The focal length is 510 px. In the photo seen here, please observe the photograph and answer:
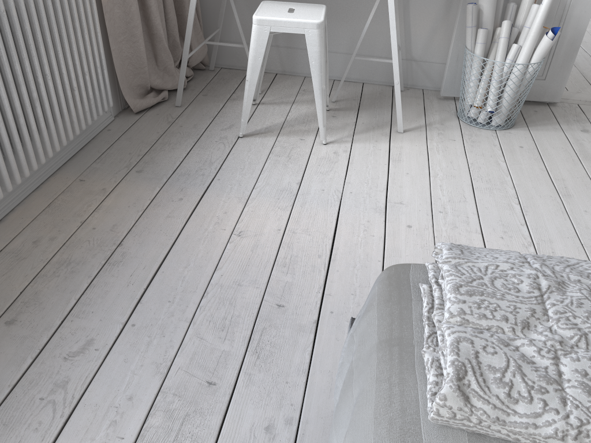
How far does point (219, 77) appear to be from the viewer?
9.81 ft

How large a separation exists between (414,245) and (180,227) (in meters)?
0.82

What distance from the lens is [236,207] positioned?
1901mm

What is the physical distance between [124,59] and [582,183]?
2.12 m

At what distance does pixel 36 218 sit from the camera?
1.79 metres

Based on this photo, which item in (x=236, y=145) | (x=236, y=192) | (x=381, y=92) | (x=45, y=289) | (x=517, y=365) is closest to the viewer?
(x=517, y=365)

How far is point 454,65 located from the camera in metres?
2.74

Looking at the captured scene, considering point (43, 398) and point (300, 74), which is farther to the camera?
point (300, 74)

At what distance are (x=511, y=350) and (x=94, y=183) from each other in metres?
1.74

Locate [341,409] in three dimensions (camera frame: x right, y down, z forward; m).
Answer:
(0.07, 0.27, 0.72)

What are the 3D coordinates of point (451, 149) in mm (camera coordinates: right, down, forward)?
(723, -324, 2369)

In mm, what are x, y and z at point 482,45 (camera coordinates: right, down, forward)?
(904, -840, 2471)

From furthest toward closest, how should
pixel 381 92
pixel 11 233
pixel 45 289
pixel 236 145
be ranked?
pixel 381 92
pixel 236 145
pixel 11 233
pixel 45 289

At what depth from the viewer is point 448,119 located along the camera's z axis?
265cm

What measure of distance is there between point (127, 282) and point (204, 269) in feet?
0.76

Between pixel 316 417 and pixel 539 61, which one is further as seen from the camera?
pixel 539 61

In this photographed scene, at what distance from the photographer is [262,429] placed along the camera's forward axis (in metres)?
1.17

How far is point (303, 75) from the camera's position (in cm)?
307

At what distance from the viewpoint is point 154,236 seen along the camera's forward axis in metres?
1.74

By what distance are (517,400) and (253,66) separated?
1.90 meters

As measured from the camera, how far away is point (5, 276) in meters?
1.55

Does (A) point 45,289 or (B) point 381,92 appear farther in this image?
(B) point 381,92

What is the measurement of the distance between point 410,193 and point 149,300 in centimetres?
110
